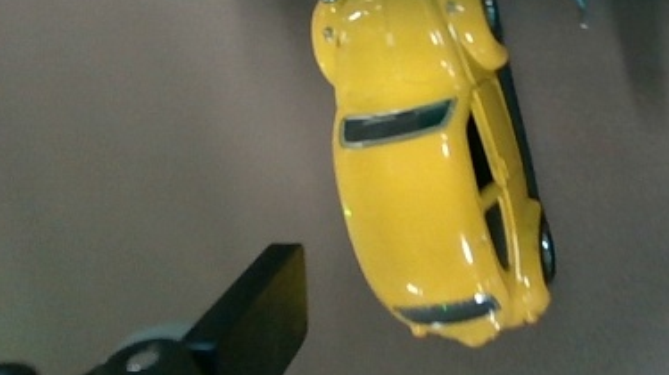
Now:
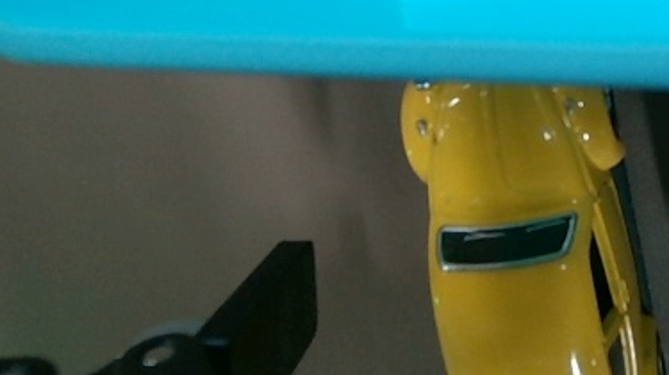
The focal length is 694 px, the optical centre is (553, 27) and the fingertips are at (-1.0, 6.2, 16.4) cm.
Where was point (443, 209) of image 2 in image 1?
[346, 102]
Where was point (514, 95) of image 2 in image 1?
[404, 6]
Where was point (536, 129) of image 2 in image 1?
[423, 31]
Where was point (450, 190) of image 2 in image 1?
[351, 84]
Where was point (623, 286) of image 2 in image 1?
[502, 164]
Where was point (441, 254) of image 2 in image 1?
[343, 137]
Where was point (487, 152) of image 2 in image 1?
[381, 52]
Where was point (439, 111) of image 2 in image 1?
[342, 21]
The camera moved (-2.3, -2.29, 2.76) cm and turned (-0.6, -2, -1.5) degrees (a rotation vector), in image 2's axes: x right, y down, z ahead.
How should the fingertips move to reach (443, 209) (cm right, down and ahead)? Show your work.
Same point in image 1: (346, 102)
Lens distortion: small
With the camera's turn undone = (346, 102) rotated by (0.6, 2, 1.5) degrees = (371, 89)
Shift in y = 89 − 209 = -120 px
Pixels from centre = 89 − 27 = 62 px
Depth = (focal length × move down − pixels from centre × move ahead) / shift = (694 × (-2.29) − 62 × 2.76) / (-120) = (-1589.26 − 171.12) / (-120) = -1760.38 / (-120) = 14.7 cm
Right of the camera = (x − centre x) × depth / focal length = (443 − 553) × 14.7 / 694 = -2.3 cm
Down from the camera = (y − centre y) × depth / focal length = (209 − 27) × 14.7 / 694 = 3.9 cm
From the fingertips = (right, down, depth) − fingertips = (-2.3, 3.9, 14.7) − (-1.0, 6.2, 16.4) = (-1.3, -2.3, -1.7) cm
Between the fingers? no
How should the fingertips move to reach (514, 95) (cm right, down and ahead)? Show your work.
Same point in image 1: (404, 6)
Lens distortion: small
With the camera's turn undone = (404, 6) rotated by (0.6, 2, 1.5) degrees = (430, -5)
Shift in y = -5 − 95 = -100 px
Pixels from centre = -5 − 27 = -32 px
Depth = (focal length × move down − pixels from centre × move ahead) / shift = (694 × (-2.29) − (-32) × 2.76) / (-100) = (-1589.26 − (-88.32)) / (-100) = -1500.94 / (-100) = 15.0 cm
Right of the camera = (x − centre x) × depth / focal length = (514 − 553) × 15.0 / 694 = -0.8 cm
Down from the camera = (y − centre y) × depth / focal length = (95 − 27) × 15.0 / 694 = 1.5 cm
From the fingertips = (right, down, depth) − fingertips = (-0.8, 1.5, 15.0) − (-1.0, 6.2, 16.4) = (0.2, -4.7, -1.4) cm
Between the fingers? no
